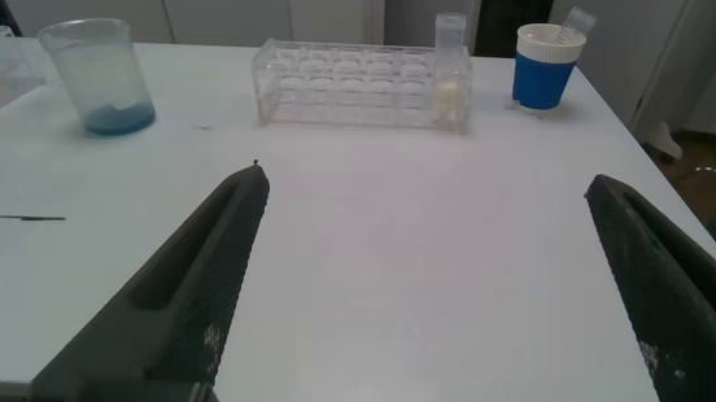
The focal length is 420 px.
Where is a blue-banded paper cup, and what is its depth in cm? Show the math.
Position in the image: (546, 57)
Edges: (545, 109), (552, 25)
Size in pixels = sqrt((552 - 545)^2 + (109 - 25)^2) = 84 px
Real size ≈ 10.1 cm
Depth = focal length * real size / size in pixels = 420 * 10.1 / 84 = 50.5 cm
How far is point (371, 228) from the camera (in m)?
0.36
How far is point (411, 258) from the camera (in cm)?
33.1
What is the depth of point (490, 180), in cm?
41.1
